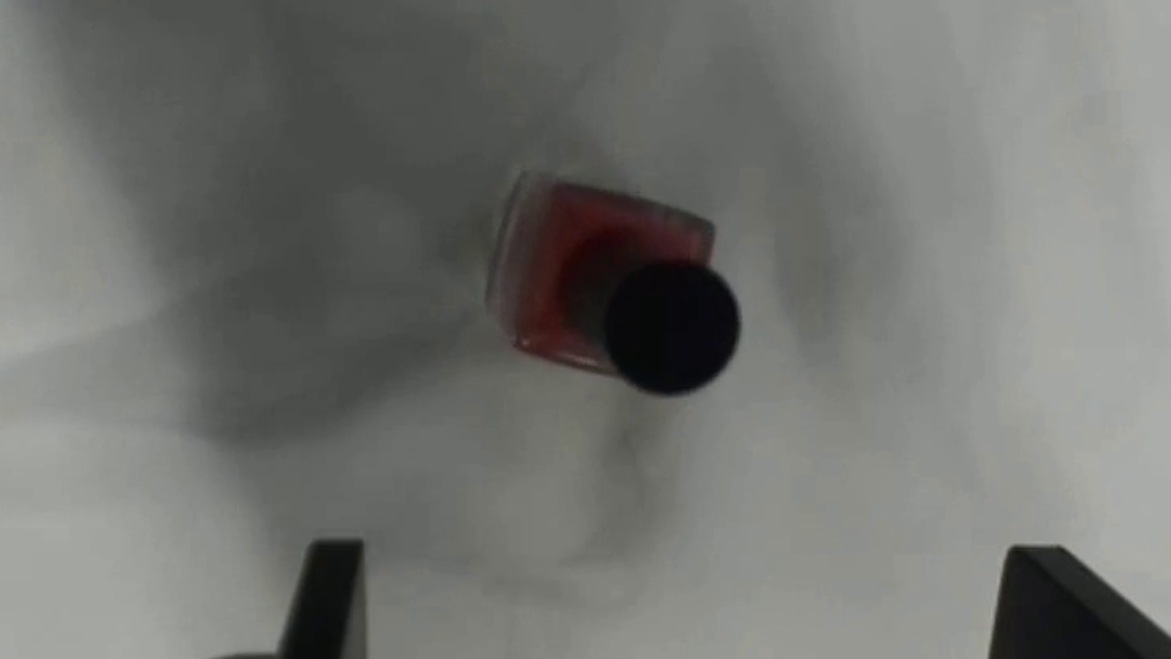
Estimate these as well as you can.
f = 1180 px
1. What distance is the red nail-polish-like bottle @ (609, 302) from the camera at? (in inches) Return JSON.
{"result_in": 5.8}
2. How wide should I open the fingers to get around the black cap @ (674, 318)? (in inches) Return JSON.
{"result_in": 0.7}
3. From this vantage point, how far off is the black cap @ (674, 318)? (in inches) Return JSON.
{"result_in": 5.8}
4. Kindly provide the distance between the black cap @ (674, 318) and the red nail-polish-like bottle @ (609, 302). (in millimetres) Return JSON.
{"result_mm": 8}
